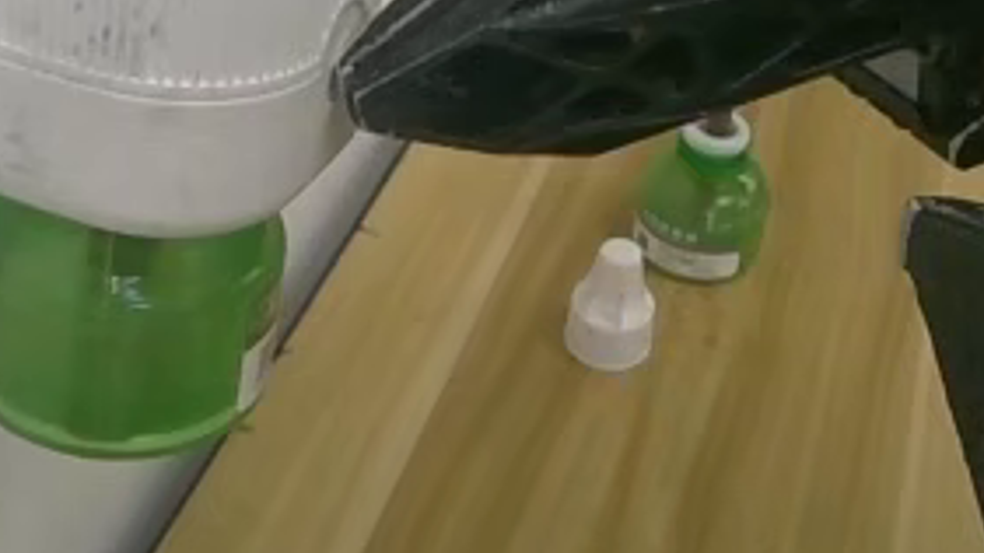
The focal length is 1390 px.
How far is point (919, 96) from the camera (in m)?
0.165
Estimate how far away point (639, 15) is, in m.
0.140
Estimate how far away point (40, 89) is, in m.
0.137
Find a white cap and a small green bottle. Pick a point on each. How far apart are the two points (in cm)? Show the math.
White cap: pixel (614, 302), depth ~ 43.7 cm
Small green bottle: pixel (709, 194), depth ~ 46.7 cm
Difference in the image plane ~ 5.1 cm
Depth difference = 46.7 - 43.7 = 3.0 cm
Straight-line distance = sqrt(difference in the image plane**2 + depth difference**2) = sqrt(5.1**2 + 3.0**2) = 5.9 cm
